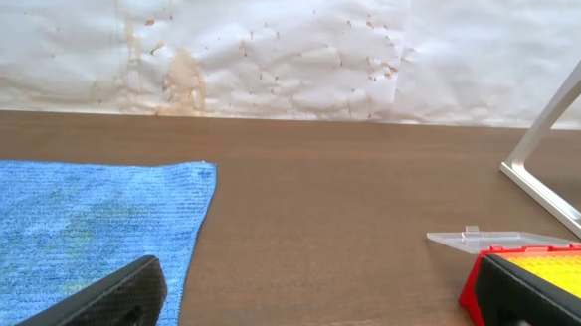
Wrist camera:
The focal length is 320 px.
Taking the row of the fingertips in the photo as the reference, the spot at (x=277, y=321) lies below it.
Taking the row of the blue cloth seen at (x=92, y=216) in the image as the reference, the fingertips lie below it.
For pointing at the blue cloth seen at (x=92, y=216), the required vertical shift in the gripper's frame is down.
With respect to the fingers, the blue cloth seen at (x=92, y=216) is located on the left.
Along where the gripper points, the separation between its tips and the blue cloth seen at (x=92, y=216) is 8 in.
